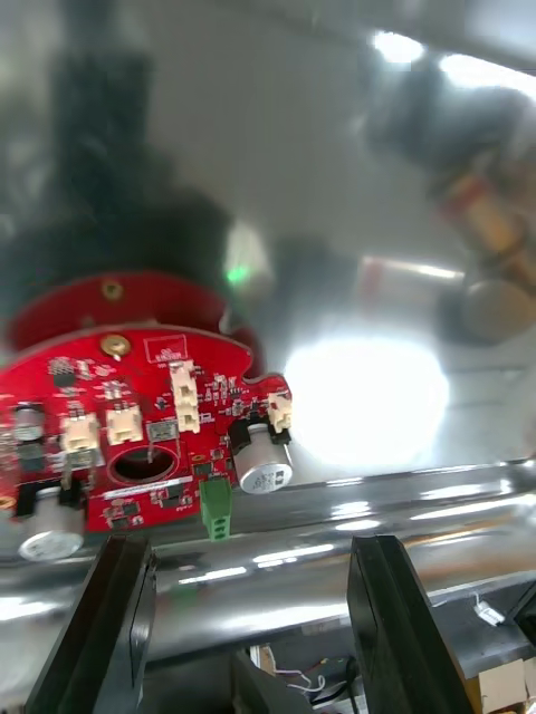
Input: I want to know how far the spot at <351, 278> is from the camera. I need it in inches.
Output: ~5.2 in
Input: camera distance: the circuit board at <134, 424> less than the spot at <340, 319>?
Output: yes
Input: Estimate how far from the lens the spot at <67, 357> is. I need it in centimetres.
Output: ~10.0 cm
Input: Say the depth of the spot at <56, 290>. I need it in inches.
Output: ~4.3 in
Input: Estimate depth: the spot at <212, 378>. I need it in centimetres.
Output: ~11.5 cm
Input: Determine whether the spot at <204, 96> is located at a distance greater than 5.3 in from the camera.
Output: no
